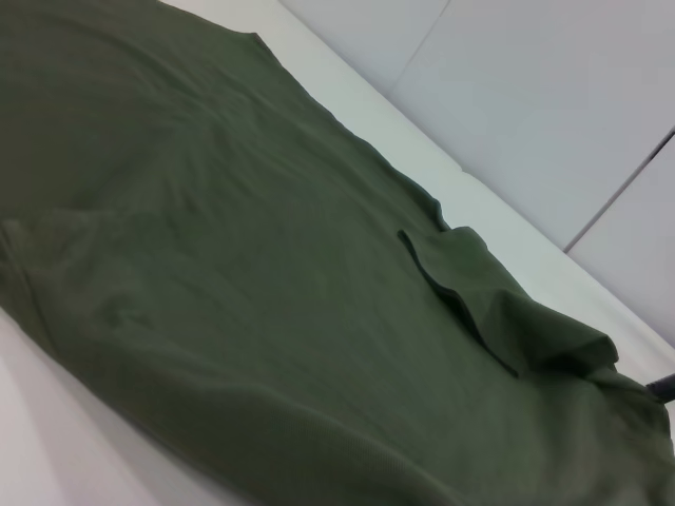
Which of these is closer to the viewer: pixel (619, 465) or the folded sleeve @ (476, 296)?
Pixel (619, 465).
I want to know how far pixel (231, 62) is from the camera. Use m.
About 0.678m.
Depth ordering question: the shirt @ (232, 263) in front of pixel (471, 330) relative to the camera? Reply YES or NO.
YES.
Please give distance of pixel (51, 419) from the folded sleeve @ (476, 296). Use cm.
About 34.8cm.
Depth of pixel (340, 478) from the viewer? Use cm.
About 27.0cm.
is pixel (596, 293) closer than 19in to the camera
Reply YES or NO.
NO.
